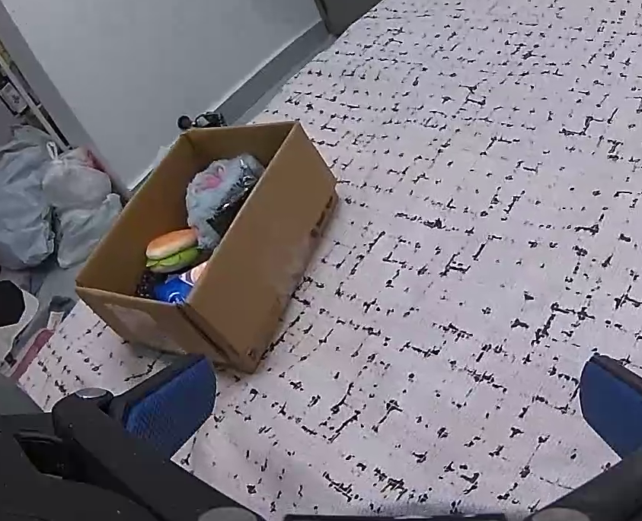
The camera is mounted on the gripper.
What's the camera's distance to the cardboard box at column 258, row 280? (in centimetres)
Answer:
42.9 centimetres
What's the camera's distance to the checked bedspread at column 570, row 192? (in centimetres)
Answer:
39.7 centimetres
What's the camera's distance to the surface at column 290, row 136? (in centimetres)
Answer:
45.6 centimetres
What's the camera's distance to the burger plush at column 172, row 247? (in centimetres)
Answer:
49.1 centimetres
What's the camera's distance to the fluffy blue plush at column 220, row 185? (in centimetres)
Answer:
49.7 centimetres
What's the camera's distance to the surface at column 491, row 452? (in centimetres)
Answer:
29.9 centimetres
